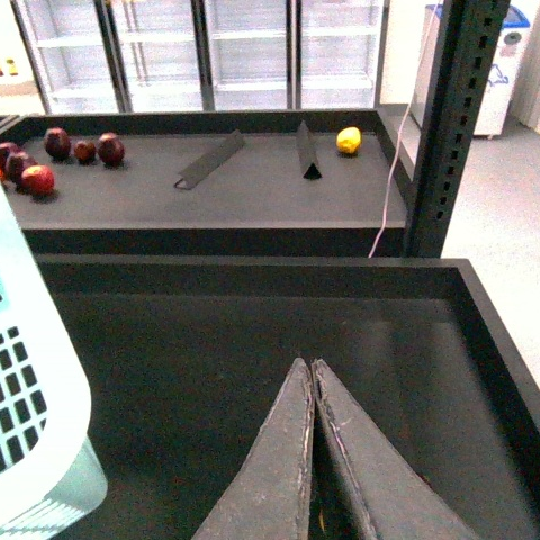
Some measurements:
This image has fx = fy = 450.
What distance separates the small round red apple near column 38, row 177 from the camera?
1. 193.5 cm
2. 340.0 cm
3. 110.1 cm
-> 3
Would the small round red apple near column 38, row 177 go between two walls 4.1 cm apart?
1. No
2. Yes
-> 1
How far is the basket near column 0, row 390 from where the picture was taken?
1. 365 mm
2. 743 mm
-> 1
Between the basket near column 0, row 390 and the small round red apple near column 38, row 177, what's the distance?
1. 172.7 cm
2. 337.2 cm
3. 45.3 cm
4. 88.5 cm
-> 4
